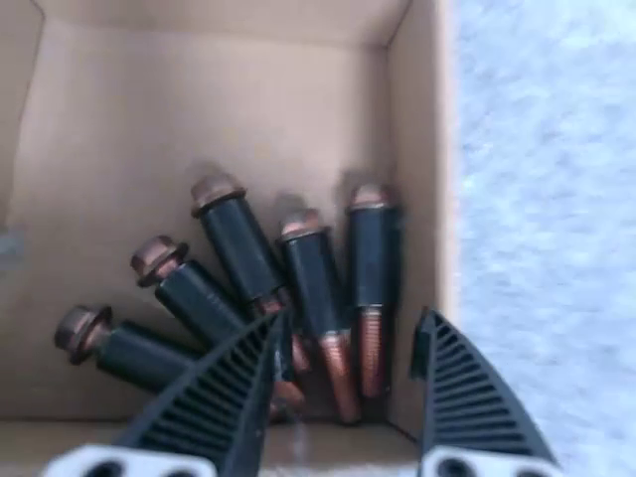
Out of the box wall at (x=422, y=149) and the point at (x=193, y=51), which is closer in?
The box wall at (x=422, y=149).
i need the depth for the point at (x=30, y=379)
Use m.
0.157 metres.
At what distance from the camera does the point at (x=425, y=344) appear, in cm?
11.4 centimetres.
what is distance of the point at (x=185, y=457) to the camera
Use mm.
74 millimetres.
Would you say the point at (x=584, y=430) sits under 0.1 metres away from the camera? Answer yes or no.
No.
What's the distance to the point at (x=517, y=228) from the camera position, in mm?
190 millimetres.
